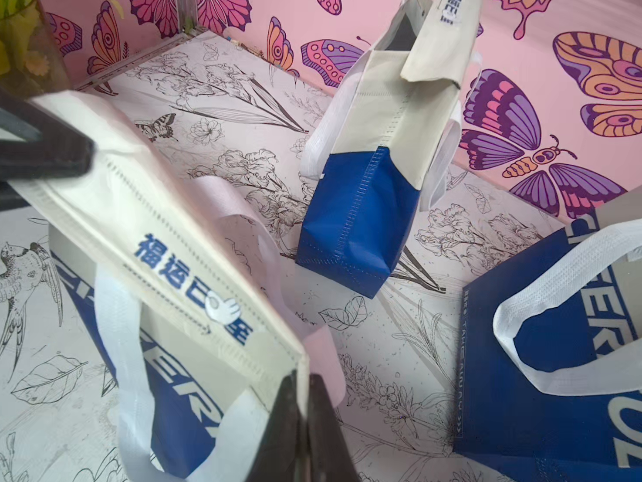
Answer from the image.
Laterally, the takeout bag near <170, 306> lies away from the gripper tips by five centimetres to the left.
The distance from the camera to the takeout bag near <170, 306> is eleven centimetres.
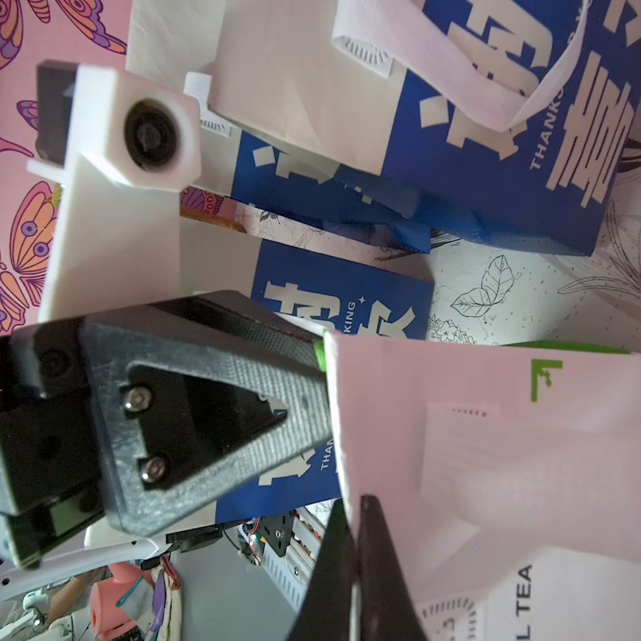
Laterally, the bag near <489, 158> lies away from the gripper tips by seven centimetres to the right.
The distance from the camera to the bag near <489, 158> is nineteen centimetres.
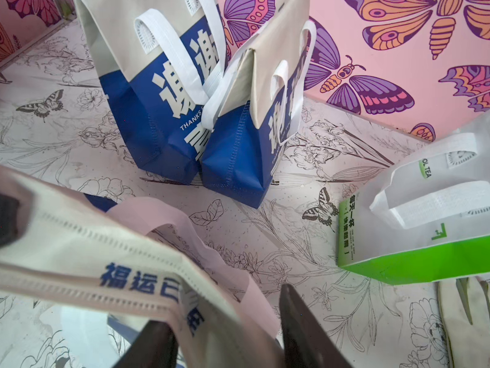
Laterally, the takeout bag near <82, 258> lies away from the gripper tips by six centimetres to the left.
The distance from the camera to the takeout bag near <82, 258> is eight centimetres.
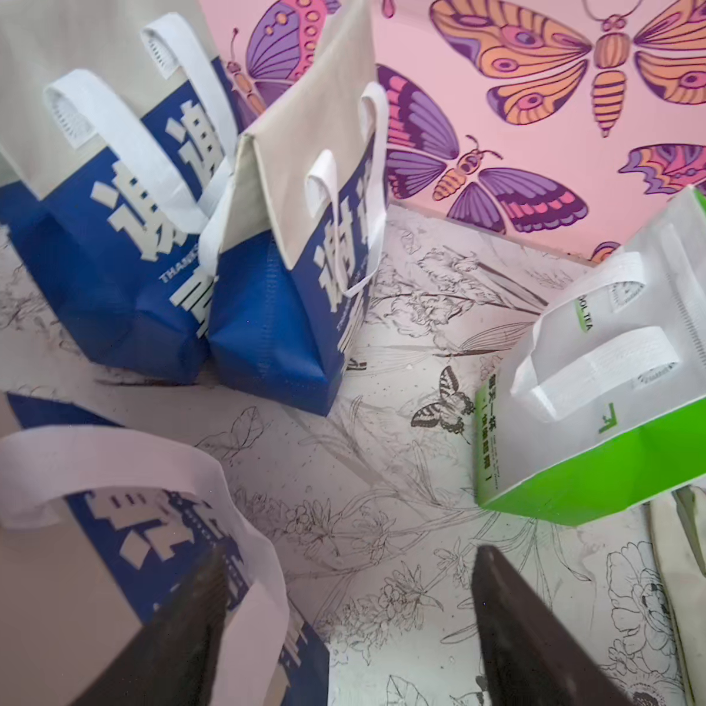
Laterally, the takeout bag near <291, 241> lies away from the gripper tips by four centimetres to the left.
The distance from the camera to the takeout bag near <291, 241> is twenty-four centimetres.
